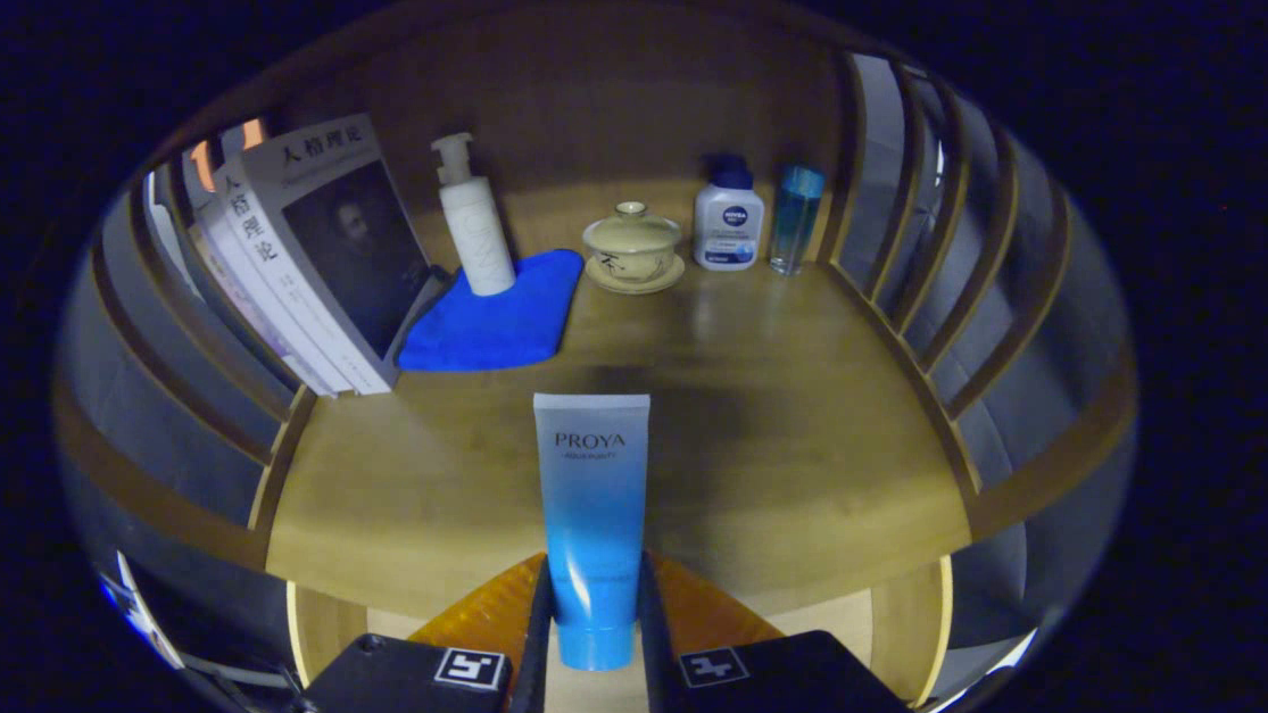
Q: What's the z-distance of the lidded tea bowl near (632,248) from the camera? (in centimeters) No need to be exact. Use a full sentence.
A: In camera coordinates, the lidded tea bowl near (632,248) has a depth of 26cm.
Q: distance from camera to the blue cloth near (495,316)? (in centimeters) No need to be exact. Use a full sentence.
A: The z-distance from the camera to the blue cloth near (495,316) is 29cm.
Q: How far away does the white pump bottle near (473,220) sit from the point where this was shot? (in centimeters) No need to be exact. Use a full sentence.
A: In camera coordinates, the white pump bottle near (473,220) has a depth of 24cm.
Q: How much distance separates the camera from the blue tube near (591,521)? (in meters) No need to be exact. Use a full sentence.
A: The camera sees the blue tube near (591,521) at a depth of 0.12m.
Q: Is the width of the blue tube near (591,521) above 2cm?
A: yes
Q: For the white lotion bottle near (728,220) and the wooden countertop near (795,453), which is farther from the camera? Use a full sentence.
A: Out of the white lotion bottle near (728,220) and the wooden countertop near (795,453), the one further from the camera is the white lotion bottle.
